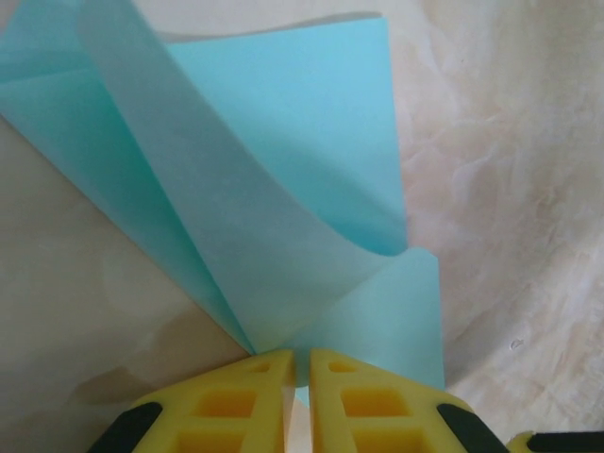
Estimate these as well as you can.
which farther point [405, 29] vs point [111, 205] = point [405, 29]
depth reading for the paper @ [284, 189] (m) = 0.08
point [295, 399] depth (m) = 0.10
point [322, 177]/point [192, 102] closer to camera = point [192, 102]
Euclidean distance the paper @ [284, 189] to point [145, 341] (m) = 0.04
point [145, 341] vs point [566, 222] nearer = point [145, 341]
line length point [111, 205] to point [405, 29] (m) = 0.08
